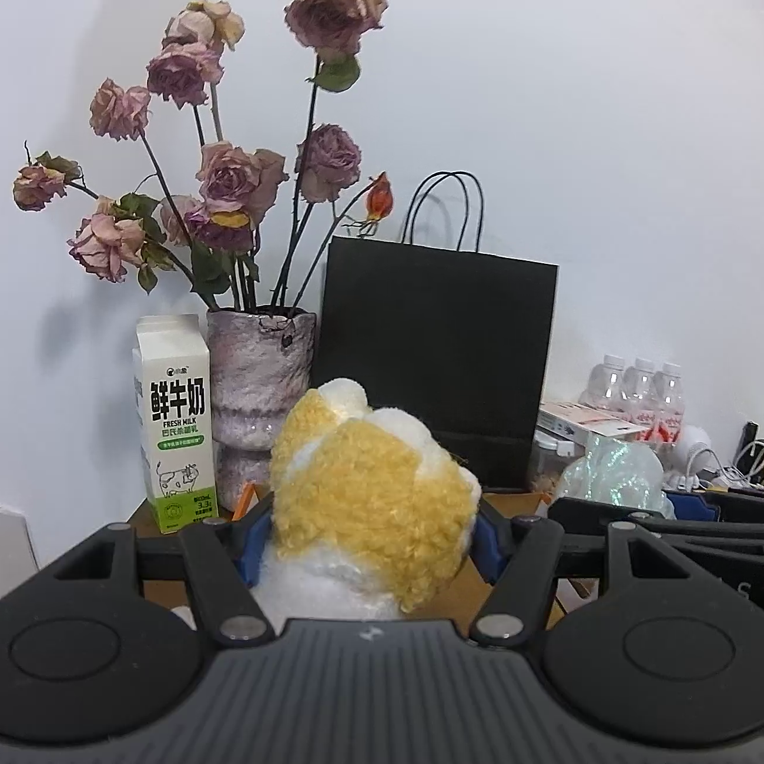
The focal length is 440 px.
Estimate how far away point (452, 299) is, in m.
0.457
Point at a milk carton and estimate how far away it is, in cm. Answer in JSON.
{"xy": [176, 424], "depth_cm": 41.9}
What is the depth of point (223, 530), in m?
0.101
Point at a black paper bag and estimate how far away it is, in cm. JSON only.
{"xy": [435, 365], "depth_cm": 47.1}
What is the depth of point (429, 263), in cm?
45.1
